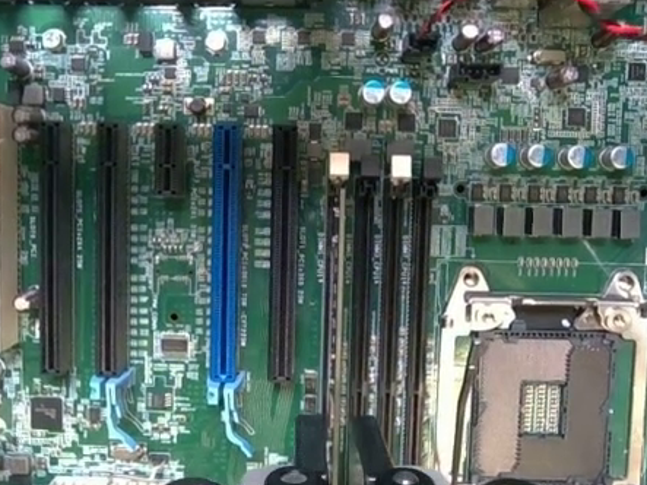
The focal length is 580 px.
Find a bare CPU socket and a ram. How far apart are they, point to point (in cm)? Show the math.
Bare CPU socket: pixel (542, 395), depth ≈ 20.9 cm
Ram: pixel (333, 300), depth ≈ 20.8 cm
Gap across the image ≈ 8.4 cm
Depth gap = 20.9 - 20.8 = 0.1 cm
Straight-line distance = √(gap across the image² + depth gap²) = √(8.4² + 0.1²) = 8.4 cm
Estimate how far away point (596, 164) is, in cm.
20.5
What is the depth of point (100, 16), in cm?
20.5
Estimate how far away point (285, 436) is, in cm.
21.2
